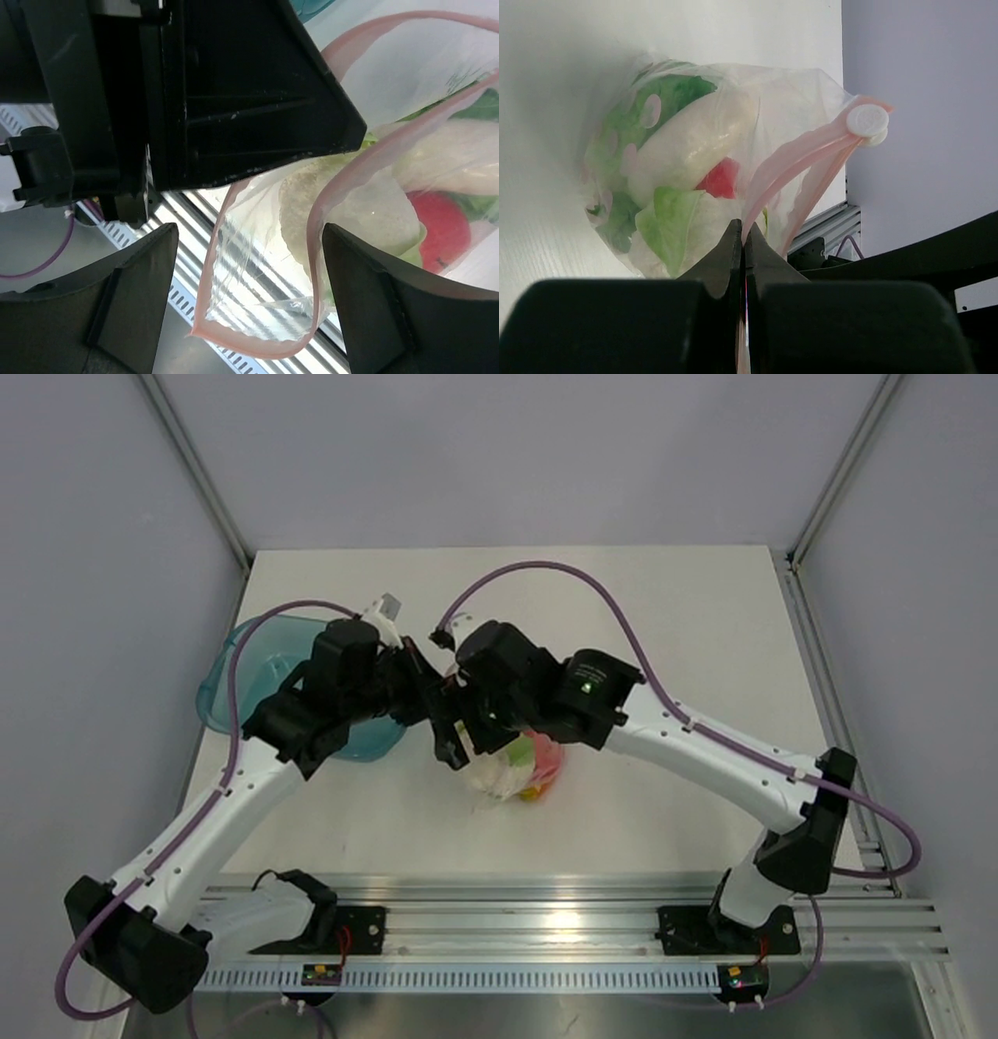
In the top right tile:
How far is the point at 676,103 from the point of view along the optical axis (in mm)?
246

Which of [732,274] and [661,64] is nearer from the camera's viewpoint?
[732,274]

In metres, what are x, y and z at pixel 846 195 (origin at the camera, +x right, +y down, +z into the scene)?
(0.273, 0.015, 0.850)

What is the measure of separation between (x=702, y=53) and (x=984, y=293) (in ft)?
2.41

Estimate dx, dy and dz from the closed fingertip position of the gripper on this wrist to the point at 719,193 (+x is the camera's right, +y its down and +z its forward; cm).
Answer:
(-2.2, -1.7, 8.6)

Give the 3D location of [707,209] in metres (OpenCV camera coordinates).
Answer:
(-0.028, 0.013, 0.204)

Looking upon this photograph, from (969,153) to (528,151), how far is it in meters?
0.78

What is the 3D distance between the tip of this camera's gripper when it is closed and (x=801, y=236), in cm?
52.8

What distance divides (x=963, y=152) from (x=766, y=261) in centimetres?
73.8

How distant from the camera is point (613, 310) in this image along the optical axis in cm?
3.2

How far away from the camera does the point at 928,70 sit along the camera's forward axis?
66.7 centimetres

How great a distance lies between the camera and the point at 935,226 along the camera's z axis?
73.1 centimetres

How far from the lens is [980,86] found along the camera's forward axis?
0.61 metres

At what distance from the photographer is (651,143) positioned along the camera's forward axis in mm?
238

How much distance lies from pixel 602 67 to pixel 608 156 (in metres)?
0.11

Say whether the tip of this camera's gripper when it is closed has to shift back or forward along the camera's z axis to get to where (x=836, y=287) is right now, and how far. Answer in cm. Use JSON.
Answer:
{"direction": "back", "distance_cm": 11.5}

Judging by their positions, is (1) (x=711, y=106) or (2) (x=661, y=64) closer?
(1) (x=711, y=106)

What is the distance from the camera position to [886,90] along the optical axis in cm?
73.5

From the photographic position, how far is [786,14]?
1.781ft

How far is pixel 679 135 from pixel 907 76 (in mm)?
669

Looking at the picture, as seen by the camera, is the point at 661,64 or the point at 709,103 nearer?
the point at 709,103

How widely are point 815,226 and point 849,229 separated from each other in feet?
0.54

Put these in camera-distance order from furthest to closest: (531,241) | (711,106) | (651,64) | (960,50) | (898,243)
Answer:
(898,243), (960,50), (651,64), (531,241), (711,106)

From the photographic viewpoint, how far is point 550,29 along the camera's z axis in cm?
28.7

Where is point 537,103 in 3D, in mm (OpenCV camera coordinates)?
(-201, -81, 285)

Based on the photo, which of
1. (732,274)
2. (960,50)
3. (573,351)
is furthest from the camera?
(960,50)

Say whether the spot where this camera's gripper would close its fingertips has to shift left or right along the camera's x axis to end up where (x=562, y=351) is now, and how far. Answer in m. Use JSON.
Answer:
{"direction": "left", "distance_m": 0.016}
